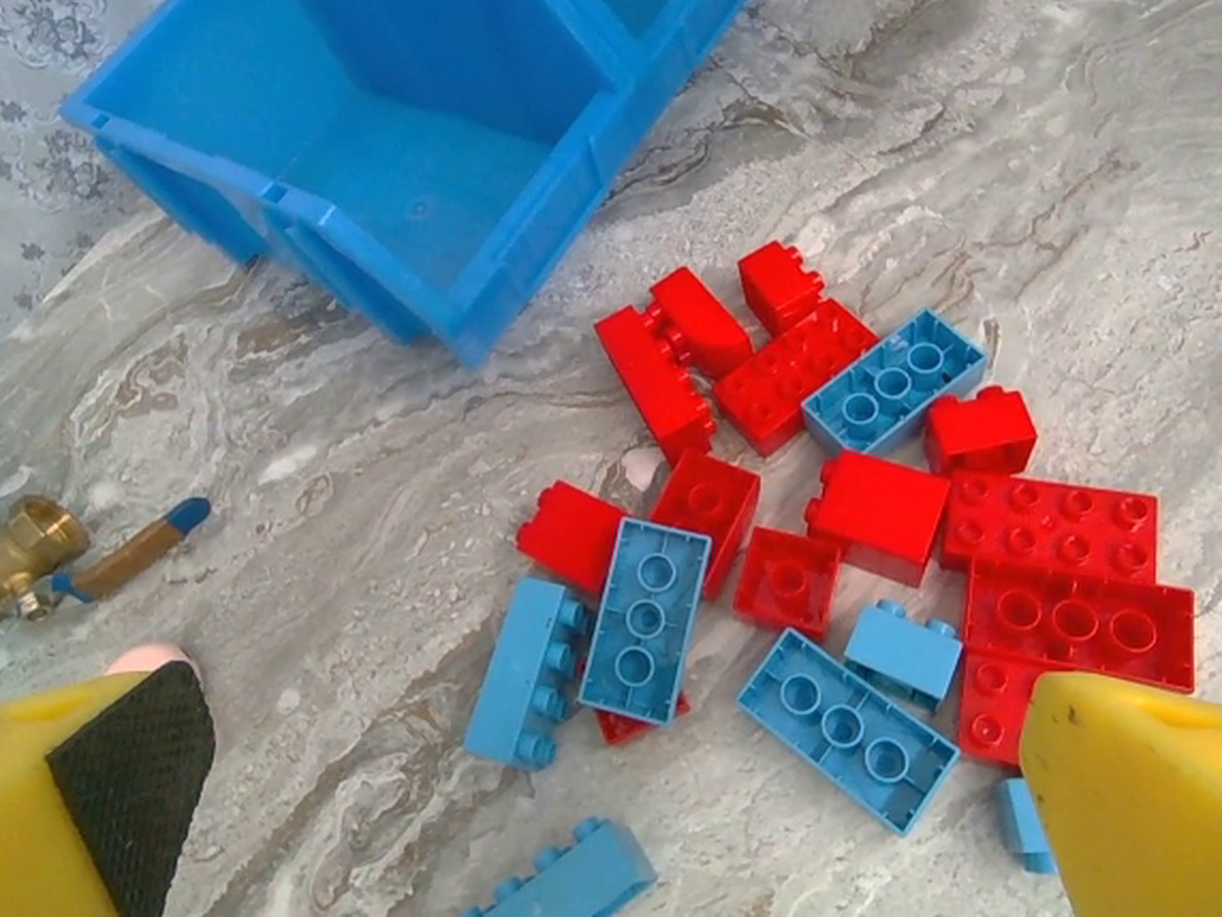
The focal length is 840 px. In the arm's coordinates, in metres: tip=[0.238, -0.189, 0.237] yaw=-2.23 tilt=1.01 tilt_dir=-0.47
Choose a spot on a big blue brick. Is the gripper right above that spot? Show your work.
Big blue brick: at (648, 616)
Going straight down, the gripper lands at: (804, 839)
Gap right in the picture ~ -0.041 m
Gap up in the picture ~ 0.067 m
Picture right, in the arm's axes = (cos(yaw), sin(yaw)) = (cos(-2.23), sin(-2.23)) = (-0.612, -0.790)
Picture up, in the arm's axes = (-sin(yaw), cos(yaw)) = (0.790, -0.612)
Move = gap right * picture right + gap up * picture up = -0.041 * (-0.612, -0.790) + 0.067 * (0.790, -0.612) = (0.078, -0.009) m
New position = tip + move = (0.238, -0.189) + (0.078, -0.009) = (0.316, -0.198) m
Distance to move = sqrt(0.078**2 + (-0.009)**2) = 0.079 m
Lined up (within 0.02 m)? 0.079 >= 0.02, so no
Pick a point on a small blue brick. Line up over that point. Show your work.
Small blue brick: at (870, 409)
Going straight down, the gripper lands at: (804, 839)
Gap right in the picture ~ 0.044 m
Gap up in the picture ~ 0.146 m
Picture right, in the arm's axes = (cos(yaw), sin(yaw)) = (cos(-2.23), sin(-2.23)) = (-0.612, -0.790)
Picture up, in the arm's axes = (-sin(yaw), cos(yaw)) = (0.790, -0.612)
Move = gap right * picture right + gap up * picture up = 0.044 * (-0.612, -0.790) + 0.146 * (0.790, -0.612) = (0.088, -0.124) m
New position = tip + move = (0.238, -0.189) + (0.088, -0.124) = (0.326, -0.313) m
Distance to move = sqrt(0.088**2 + (-0.124)**2) = 0.152 m
Already lined up (within 0.02 m)? 0.152 >= 0.02, so no
